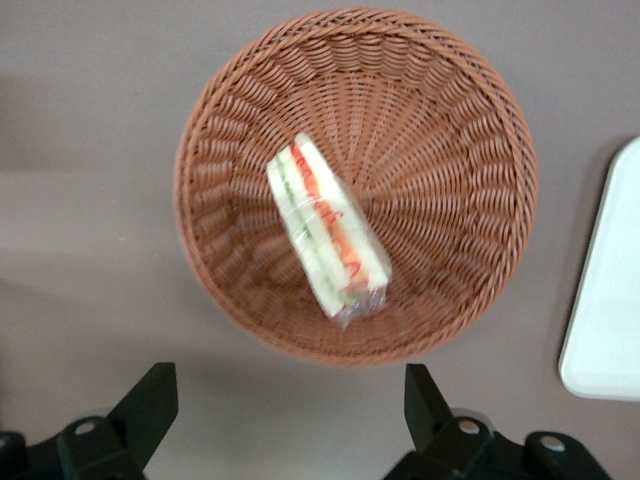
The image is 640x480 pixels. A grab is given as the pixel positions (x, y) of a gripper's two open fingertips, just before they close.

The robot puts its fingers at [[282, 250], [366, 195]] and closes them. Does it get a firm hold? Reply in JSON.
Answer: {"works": true}

